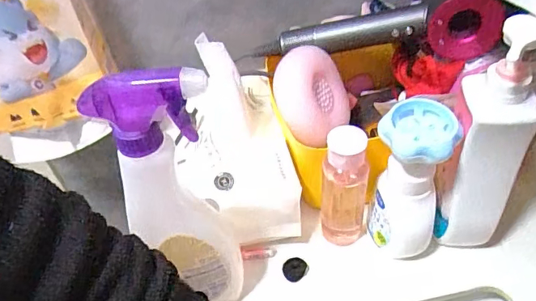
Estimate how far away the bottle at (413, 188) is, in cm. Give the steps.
Edges: (429, 99), (384, 253)
Real size ≈ 16.6 cm
Apparent size = √((429 − 384)² + (253 − 99)²) = 160 px
Focal length ≈ 470 px
Distance from the camera = focal length × real size / apparent size = 470 × 16.6 / 160 = 48.8 cm
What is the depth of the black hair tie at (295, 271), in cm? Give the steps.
Edges: (281, 269), (308, 269)
Real size ≈ 3.0 cm
Apparent size = 308 − 281 = 27 px
Distance from the camera = focal length × real size / apparent size = 470 × 3.0 / 27 = 52.2 cm
